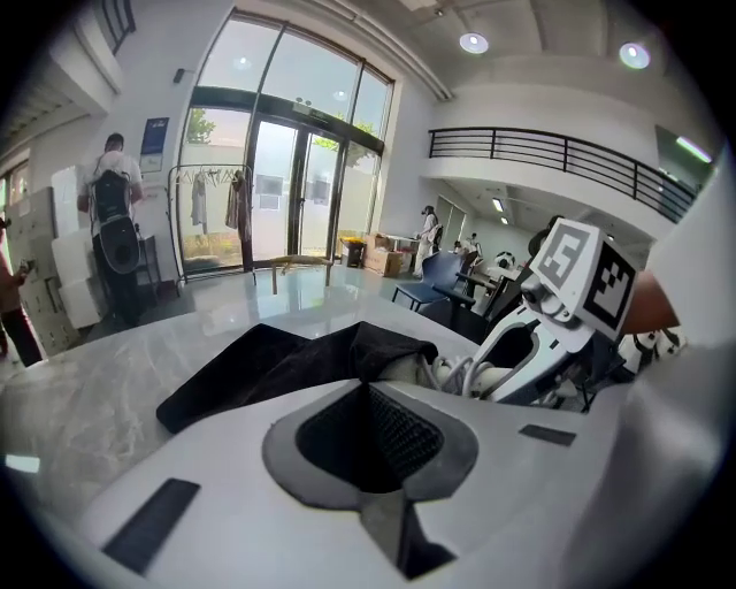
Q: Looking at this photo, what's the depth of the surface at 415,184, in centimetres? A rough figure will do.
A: 359 centimetres
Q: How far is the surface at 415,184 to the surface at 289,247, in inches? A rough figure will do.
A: 126 inches
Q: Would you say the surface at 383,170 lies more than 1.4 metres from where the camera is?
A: yep
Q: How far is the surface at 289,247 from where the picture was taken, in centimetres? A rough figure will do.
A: 273 centimetres
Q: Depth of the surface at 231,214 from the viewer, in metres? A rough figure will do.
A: 1.76 metres
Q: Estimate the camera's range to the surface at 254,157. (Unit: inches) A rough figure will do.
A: 70 inches
